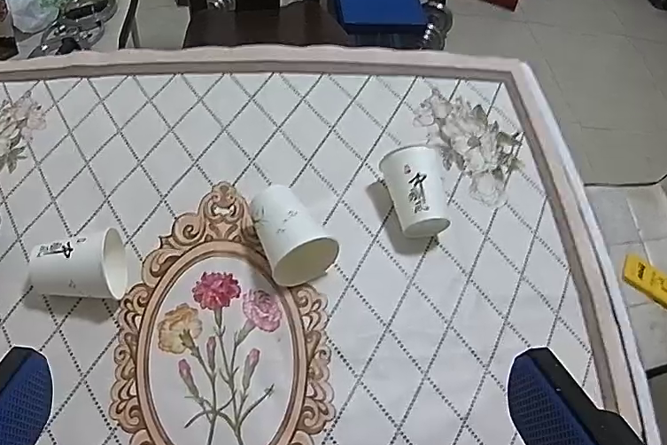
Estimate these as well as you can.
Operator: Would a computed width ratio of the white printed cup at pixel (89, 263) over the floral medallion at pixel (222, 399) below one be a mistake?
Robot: no
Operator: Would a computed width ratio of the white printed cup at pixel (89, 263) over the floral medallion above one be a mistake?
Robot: yes
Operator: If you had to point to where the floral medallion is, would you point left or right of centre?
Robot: left
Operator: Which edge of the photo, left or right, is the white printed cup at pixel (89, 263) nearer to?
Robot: left
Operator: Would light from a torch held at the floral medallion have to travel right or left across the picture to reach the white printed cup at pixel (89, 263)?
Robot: left
